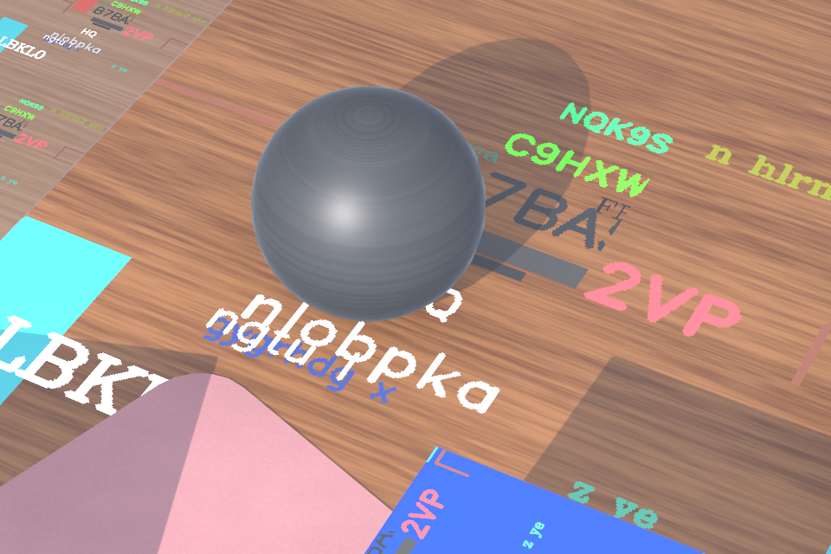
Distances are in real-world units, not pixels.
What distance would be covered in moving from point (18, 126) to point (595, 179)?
136.9 cm

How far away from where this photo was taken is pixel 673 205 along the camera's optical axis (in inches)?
23.08

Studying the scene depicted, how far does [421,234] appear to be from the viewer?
51.9 cm

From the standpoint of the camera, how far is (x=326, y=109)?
0.528 meters

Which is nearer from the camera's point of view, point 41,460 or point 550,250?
point 41,460

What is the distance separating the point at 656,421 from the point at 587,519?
9.6cm

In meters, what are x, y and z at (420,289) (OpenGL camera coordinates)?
(0.001, -0.003, -0.528)

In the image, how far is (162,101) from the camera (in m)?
0.613

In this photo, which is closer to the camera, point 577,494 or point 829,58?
point 577,494

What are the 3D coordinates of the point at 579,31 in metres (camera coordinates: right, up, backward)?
(0.046, 0.070, -0.637)

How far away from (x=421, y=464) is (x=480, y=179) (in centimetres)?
7.0

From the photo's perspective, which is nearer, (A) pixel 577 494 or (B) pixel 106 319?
(A) pixel 577 494

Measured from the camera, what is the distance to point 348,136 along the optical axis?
0.519m

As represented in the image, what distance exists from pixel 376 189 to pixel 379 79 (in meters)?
0.111

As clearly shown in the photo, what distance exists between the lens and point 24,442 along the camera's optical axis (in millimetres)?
525

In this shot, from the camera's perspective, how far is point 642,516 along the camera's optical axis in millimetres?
512

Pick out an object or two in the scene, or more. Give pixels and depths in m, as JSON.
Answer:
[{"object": "ball", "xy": [368, 203], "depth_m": 0.515}]

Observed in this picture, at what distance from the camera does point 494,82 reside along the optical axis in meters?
0.621
